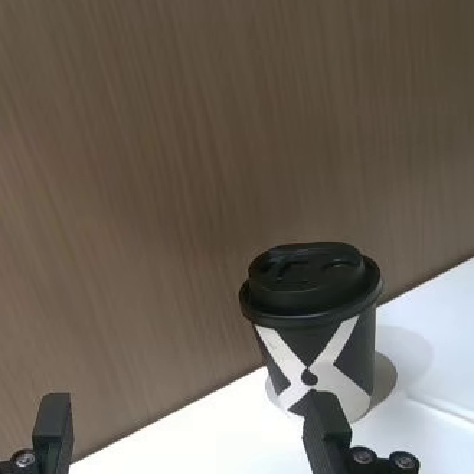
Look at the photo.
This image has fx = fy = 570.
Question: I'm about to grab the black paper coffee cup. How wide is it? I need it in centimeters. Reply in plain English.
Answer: roughly 7.5 cm

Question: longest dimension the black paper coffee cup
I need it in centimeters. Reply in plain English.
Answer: Maybe 11.3 cm.

